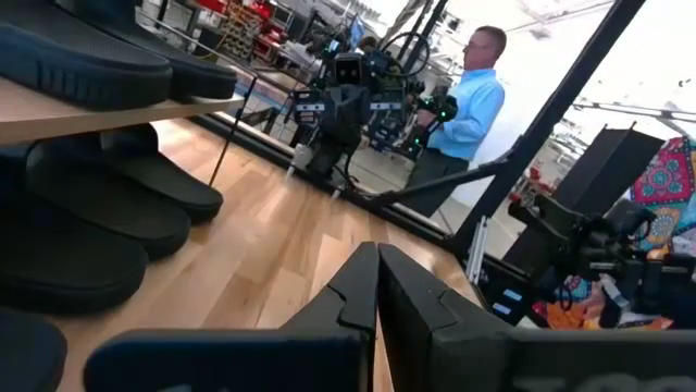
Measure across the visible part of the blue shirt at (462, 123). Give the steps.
Real size ~ 53.3 cm
Edges: (447, 155), (490, 69)
Size in the image = sqrt((490 - 447)**2 + (155 - 69)**2) = 96 px
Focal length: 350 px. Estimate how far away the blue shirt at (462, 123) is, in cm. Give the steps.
Depth = focal length * real size / size in the image = 350 * 53.3 / 96 = 194.3 cm
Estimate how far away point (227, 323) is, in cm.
31.0
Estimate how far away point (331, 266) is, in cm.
48.8
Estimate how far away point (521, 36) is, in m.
4.279
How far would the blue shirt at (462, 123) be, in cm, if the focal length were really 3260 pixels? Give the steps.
Depth = focal length * real size / size in the image = 3260 * 53.3 / 96 = 1810.0 cm
